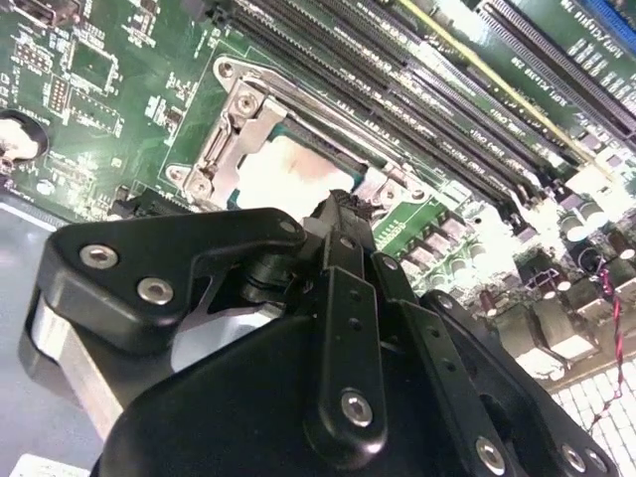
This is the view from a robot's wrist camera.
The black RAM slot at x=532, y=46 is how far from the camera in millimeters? 124 millimetres
